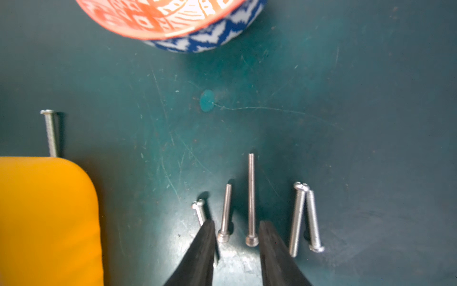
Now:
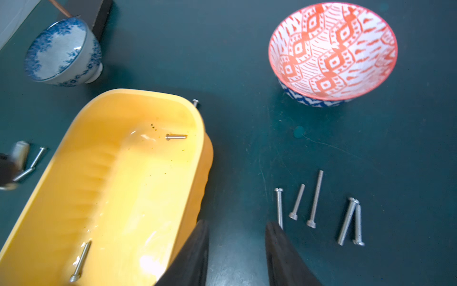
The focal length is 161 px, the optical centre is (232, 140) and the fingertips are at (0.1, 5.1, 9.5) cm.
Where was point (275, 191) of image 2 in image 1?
[194, 208]
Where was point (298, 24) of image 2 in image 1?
out of view
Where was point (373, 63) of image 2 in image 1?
out of view
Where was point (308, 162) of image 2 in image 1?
[231, 145]
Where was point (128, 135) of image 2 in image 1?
out of view
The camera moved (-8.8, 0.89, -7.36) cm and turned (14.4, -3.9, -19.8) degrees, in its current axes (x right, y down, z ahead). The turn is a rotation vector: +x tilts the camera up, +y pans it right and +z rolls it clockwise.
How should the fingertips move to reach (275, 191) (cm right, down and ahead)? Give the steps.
Same point in image 1: (194, 208)
Lens distortion: small
Without the rotation = (194, 208) rotated by (-14.4, 3.9, 19.8) degrees = (170, 241)
Parallax in x = 170 - 275 = -105 px
Pixels from centre = 170 - 232 = -62 px
Depth = (focal length * move right - pixels from centre * move ahead) / parallax = (161 * (-8.8) - (-62) * (-7.36)) / (-105) = (-1416.8 - 456.32) / (-105) = -1873.12 / (-105) = 17.8 cm
Right of the camera: about 4.9 cm
Down from the camera: about 5.3 cm
Offset = (right, down, depth) - fingertips = (4.9, 5.3, 17.8) - (0.1, 5.1, 9.5) = (4.8, 0.2, 8.3) cm
Between the fingers? no
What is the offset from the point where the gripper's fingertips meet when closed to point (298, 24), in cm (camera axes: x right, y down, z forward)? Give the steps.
Same point in image 1: out of view, so can't triangulate
Depth by eye: about 19.3 cm
Right of the camera: about 8.0 cm
Down from the camera: about -13.0 cm
Offset = (right, down, depth) - fingertips = (8.0, -13.0, 19.3) - (0.1, 5.1, 9.5) = (7.9, -18.1, 9.8) cm
Between the fingers? no
